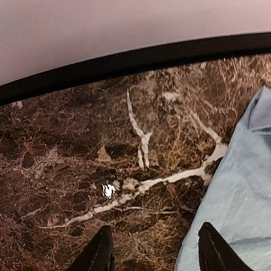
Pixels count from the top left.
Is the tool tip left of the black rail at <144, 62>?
nope
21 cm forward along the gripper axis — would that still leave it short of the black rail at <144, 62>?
nope
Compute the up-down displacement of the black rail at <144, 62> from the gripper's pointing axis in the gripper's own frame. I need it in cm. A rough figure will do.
up by 5 cm
